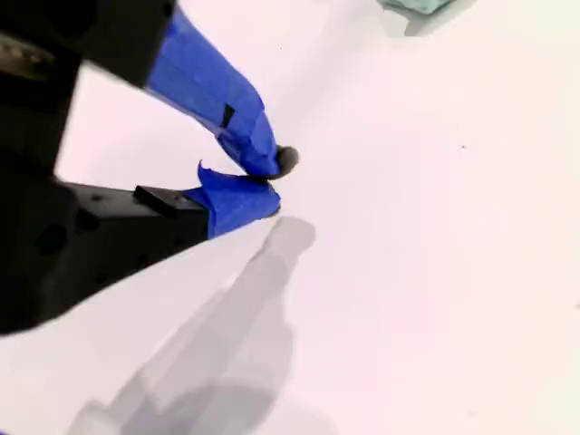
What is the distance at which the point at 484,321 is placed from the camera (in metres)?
0.121

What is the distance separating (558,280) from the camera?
0.121m

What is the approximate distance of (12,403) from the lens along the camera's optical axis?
174 mm

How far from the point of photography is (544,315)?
0.382 ft

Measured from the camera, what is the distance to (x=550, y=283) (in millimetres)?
121

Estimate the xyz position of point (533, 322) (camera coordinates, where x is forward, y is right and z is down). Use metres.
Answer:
(0.116, 0.065, 0.036)

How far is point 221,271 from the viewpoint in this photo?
0.179 meters

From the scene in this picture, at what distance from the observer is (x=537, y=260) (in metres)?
0.127

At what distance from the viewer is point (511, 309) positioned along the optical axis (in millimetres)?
120

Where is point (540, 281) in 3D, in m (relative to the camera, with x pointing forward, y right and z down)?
(0.123, 0.071, 0.024)

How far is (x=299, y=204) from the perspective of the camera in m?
0.189
